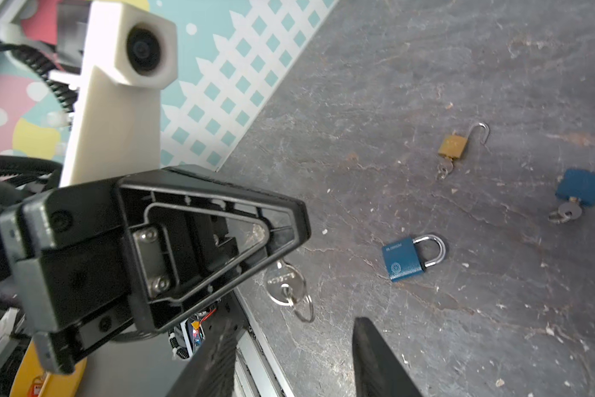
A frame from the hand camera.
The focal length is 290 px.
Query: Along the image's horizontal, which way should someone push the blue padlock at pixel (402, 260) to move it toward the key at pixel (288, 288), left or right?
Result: Left
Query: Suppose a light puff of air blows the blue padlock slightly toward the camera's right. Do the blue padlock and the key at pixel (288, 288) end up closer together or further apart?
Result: Further apart
